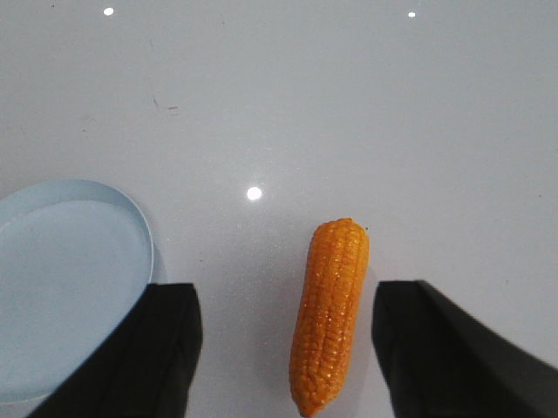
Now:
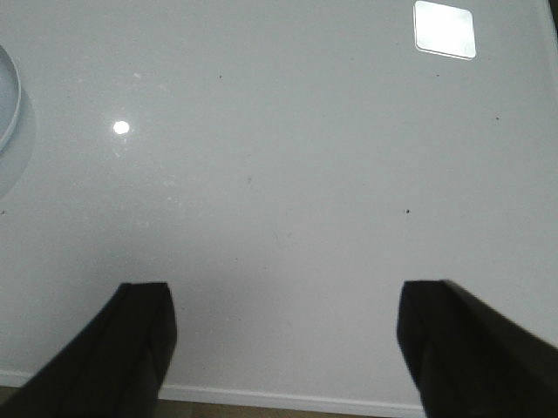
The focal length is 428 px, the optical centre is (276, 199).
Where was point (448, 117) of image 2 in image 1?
out of view
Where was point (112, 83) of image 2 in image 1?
[247, 244]
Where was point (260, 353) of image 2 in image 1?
out of view
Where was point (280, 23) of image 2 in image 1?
[438, 156]
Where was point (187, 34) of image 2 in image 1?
[328, 179]
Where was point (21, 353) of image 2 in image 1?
out of view
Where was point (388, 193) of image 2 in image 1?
out of view
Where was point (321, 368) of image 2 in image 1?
out of view
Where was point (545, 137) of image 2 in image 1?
out of view
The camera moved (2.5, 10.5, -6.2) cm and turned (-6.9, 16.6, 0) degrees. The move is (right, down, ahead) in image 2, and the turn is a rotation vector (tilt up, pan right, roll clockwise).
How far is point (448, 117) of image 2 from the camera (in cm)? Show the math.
Same point in image 1: out of view, so can't triangulate
Estimated depth: about 45.6 cm
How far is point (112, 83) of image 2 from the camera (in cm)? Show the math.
Same point in image 1: (247, 244)
Lens distortion: small
With the camera's turn undone = (247, 244) rotated by (6.9, -16.6, 0) degrees = (117, 193)
Disparity in y = 193 - 83 = 110 px
Pixels from centre = 193 - 199 = -6 px
Depth = (focal length * move down - pixels from centre * move ahead) / disparity = (428 * 10.5 - (-6) * (-6.2)) / 110 = (4494 - 37.2) / 110 = 4456.8 / 110 = 40.5 cm
